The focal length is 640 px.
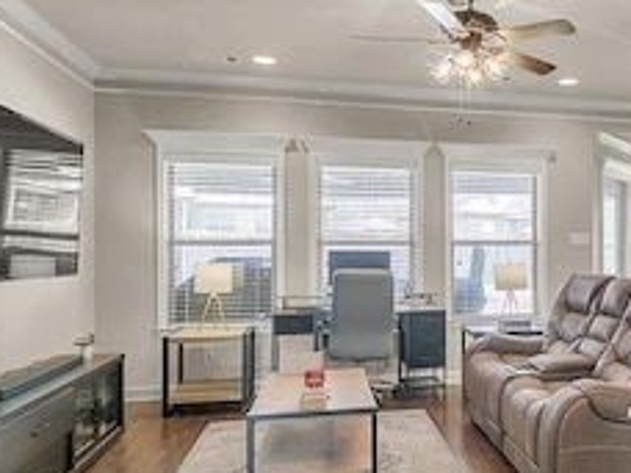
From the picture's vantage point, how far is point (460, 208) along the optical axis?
19.7 feet

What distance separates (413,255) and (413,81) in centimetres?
158

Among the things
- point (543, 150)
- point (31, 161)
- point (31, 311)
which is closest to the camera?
point (31, 161)

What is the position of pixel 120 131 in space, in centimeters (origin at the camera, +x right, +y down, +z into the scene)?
(-147, -87, 596)

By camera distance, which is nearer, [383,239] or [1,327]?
[1,327]

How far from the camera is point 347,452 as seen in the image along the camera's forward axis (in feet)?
12.2

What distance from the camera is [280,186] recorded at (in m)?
5.98

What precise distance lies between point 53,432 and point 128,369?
2.16m

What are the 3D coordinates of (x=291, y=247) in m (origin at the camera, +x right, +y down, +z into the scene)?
(-0.11, 0.10, 5.98)

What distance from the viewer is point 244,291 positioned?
6041mm

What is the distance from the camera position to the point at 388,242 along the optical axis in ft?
19.7

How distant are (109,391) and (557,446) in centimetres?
308

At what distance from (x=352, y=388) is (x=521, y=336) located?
185 cm

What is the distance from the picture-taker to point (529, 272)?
5966 mm

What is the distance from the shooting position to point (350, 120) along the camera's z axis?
19.5 feet

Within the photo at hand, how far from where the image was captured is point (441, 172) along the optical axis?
19.5 feet

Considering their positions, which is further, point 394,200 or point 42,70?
point 394,200

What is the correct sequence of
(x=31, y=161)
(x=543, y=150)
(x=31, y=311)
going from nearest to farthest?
(x=31, y=161), (x=31, y=311), (x=543, y=150)

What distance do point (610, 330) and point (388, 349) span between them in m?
1.73

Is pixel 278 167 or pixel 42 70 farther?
pixel 278 167

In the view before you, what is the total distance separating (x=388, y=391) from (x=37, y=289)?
272cm

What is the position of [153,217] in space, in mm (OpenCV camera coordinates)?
(-1224, -166, 5995)

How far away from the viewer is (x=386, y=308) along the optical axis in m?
4.92
